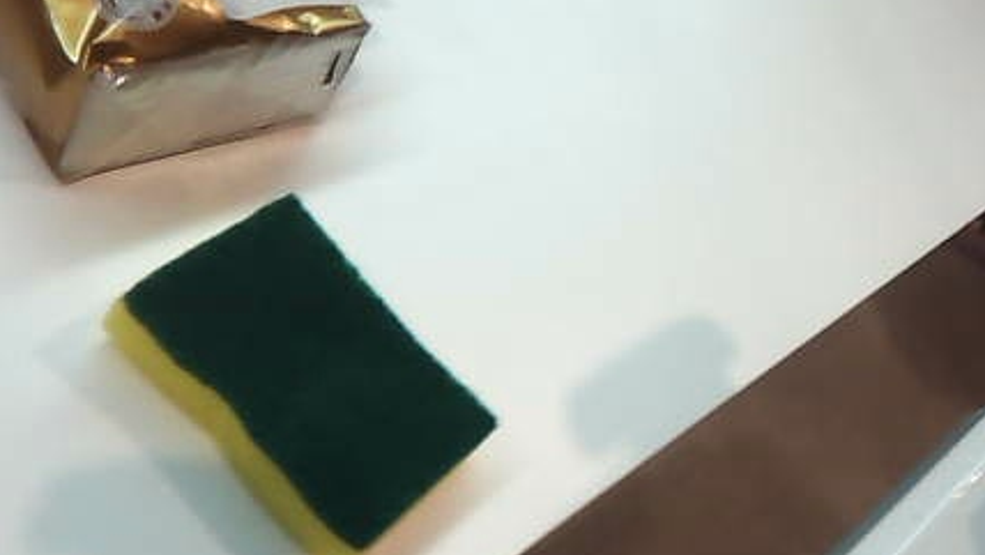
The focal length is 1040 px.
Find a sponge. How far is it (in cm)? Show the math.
Position in the image: (258, 328)
Opposite edges: (189, 252), (413, 502)
Size in pixels = √((413 - 189)² + (502 - 252)²) = 336 px
Physical size ≈ 10.1 cm
Depth = focal length · physical size / size in pixels = 1040 · 10.1 / 336 = 31.3 cm
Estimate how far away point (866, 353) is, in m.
1.744
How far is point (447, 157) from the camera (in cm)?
42.0
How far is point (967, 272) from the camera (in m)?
1.994
